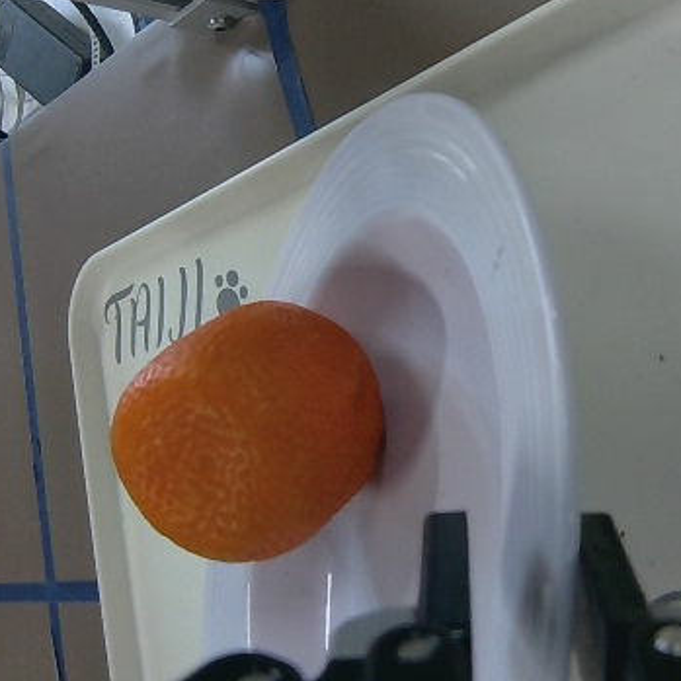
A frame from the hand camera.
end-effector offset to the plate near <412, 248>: left: 0.9 in; up: 2.0 in; forward: 3.5 in
